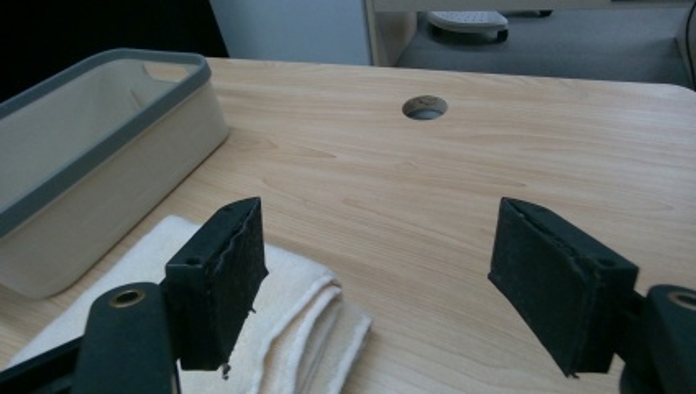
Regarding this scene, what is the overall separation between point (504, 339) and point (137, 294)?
0.687 feet

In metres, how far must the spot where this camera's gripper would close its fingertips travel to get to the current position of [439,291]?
0.149

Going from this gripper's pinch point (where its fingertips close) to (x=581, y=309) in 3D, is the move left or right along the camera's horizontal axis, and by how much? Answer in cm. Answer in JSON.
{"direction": "right", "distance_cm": 3.5}

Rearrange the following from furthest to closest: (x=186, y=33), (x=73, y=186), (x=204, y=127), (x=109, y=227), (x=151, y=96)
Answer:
(x=186, y=33) → (x=151, y=96) → (x=204, y=127) → (x=109, y=227) → (x=73, y=186)

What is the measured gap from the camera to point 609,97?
1.163 feet

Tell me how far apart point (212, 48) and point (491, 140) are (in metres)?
1.278

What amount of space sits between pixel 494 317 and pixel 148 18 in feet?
4.150

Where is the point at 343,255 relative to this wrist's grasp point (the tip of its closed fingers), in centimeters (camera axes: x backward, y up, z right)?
(-16.1, -3.8, -1.1)

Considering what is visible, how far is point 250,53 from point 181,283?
5.596 feet

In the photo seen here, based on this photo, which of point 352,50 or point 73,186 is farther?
point 352,50

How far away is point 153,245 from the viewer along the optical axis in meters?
0.230

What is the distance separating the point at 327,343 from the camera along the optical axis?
197 millimetres

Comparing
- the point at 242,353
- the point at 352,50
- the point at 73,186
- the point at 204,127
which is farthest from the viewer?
the point at 352,50

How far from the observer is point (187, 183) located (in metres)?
0.368

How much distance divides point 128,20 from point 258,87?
81.9 cm

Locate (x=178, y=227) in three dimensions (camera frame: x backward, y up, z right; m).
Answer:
(-0.242, -0.021, -0.115)

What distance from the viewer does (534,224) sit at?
83 millimetres

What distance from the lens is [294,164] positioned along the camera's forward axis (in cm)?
36.1

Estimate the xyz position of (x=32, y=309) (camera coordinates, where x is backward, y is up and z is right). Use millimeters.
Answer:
(-284, -90, -252)

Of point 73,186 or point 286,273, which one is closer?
point 286,273

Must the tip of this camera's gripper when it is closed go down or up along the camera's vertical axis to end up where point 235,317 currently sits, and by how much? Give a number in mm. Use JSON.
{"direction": "down", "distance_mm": 19}

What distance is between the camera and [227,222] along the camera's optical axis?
8.2cm

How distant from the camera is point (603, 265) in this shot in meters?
0.065

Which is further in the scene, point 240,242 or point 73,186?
point 73,186

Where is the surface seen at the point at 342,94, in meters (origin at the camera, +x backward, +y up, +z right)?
(-0.444, 0.127, -0.006)

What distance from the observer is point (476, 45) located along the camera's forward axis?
1675 millimetres
